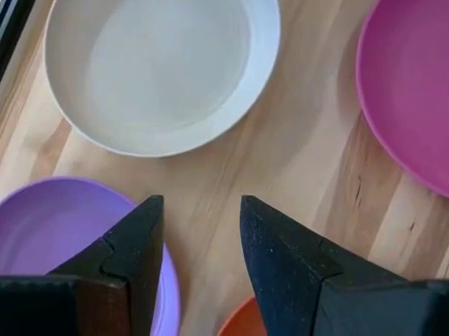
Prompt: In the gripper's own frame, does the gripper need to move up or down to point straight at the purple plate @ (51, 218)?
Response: down

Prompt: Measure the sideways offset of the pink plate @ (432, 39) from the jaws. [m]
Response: 0.181 metres to the right

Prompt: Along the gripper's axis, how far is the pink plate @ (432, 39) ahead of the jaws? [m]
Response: 0.165 metres

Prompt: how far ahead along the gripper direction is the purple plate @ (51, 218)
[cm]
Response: 16.4 centimetres

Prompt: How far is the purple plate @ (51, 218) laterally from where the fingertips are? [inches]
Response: 4.8 inches to the left

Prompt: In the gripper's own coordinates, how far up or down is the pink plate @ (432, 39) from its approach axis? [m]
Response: 0.050 metres up

